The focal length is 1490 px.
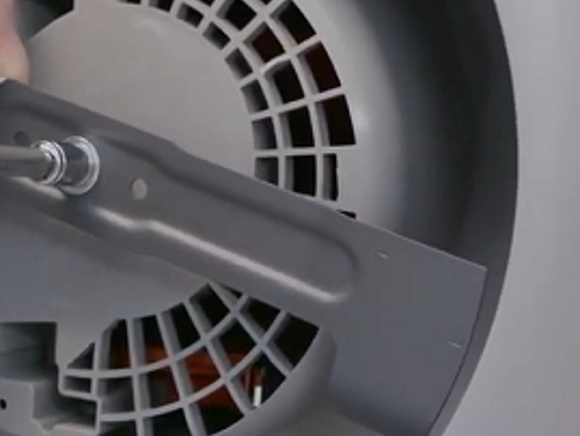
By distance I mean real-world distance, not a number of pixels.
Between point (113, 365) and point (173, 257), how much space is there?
8cm

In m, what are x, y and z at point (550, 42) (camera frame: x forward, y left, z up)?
(0.50, -0.08, 0.06)

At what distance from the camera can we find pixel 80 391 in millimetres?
610

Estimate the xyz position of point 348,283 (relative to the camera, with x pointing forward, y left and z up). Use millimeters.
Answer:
(527, -20, -23)

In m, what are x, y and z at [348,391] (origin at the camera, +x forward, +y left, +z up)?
(0.53, -0.02, -0.06)

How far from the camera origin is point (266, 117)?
0.57 metres

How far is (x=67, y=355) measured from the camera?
0.60m

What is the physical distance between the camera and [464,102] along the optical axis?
0.60 metres

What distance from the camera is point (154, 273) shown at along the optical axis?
1.92ft

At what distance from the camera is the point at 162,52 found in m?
0.58

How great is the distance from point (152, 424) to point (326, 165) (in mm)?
132

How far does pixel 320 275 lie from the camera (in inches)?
20.9

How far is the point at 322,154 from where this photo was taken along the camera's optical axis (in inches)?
22.1

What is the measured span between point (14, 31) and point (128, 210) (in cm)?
9

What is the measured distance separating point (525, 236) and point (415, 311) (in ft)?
0.15

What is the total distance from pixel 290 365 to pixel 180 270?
55 mm

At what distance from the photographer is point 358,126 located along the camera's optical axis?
0.56 meters

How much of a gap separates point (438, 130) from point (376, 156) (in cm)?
4
